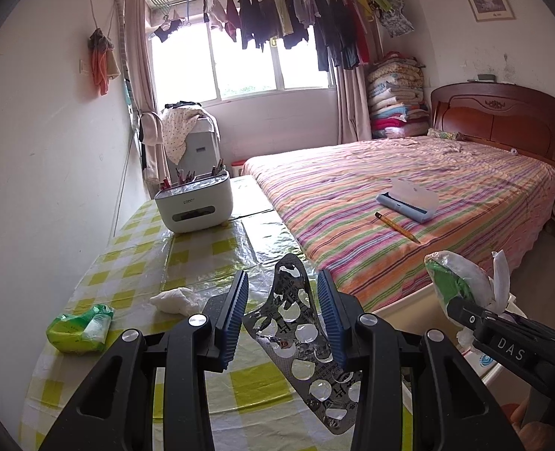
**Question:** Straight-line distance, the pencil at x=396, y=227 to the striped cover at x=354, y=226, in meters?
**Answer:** Straight line: 0.089 meters.

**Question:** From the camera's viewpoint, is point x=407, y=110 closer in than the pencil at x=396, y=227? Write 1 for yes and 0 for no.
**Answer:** 0

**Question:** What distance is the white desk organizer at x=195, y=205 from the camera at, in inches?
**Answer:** It's about 20.8 inches away.

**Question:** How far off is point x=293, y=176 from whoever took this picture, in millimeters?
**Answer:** The depth is 914 millimeters.

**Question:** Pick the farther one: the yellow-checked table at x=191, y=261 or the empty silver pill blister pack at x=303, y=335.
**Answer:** The yellow-checked table, I'd say.

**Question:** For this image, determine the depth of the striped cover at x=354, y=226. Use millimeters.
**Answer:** Somewhere near 466 millimeters.

